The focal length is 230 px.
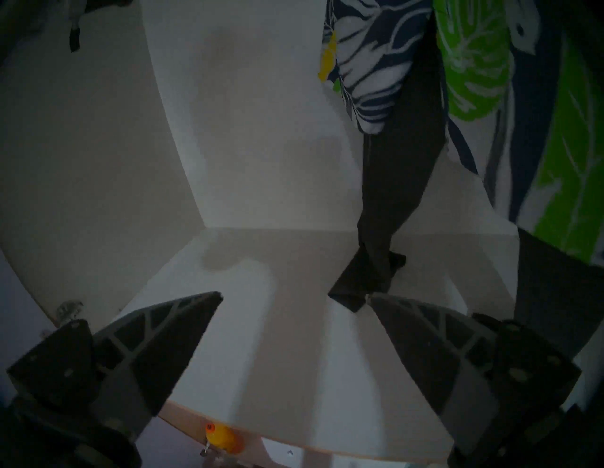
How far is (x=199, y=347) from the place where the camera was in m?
0.398

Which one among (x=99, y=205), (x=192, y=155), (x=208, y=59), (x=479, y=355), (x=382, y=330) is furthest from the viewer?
(x=192, y=155)

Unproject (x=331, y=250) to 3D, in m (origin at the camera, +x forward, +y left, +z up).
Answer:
(0.597, -0.087, -0.052)

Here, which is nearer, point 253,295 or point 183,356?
point 183,356

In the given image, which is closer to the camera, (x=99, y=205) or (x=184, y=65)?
(x=99, y=205)

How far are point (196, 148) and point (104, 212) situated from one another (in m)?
0.305

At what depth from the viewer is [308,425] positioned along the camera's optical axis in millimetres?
274

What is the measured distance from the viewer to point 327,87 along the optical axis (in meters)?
0.481

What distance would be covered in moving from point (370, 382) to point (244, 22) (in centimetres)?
73.0

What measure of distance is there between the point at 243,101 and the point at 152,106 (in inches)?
10.12

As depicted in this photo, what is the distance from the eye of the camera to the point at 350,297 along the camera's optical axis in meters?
0.449

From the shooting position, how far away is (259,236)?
0.707 meters

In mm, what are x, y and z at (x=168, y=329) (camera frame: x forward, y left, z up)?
(71, 43, -33)

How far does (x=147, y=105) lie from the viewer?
53.8cm

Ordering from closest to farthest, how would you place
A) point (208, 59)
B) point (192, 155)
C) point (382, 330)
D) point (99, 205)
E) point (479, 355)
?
point (479, 355) < point (382, 330) < point (99, 205) < point (208, 59) < point (192, 155)

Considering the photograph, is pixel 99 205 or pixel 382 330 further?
pixel 99 205

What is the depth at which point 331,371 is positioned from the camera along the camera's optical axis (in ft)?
1.101

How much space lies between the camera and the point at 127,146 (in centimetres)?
49.7

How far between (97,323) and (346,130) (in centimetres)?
71.2

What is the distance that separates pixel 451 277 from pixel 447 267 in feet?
0.104

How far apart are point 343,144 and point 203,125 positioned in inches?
14.96

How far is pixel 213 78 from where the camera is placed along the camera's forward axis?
522 millimetres

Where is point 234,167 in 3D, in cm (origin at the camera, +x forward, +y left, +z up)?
(64.6, 18.3, 18.2)
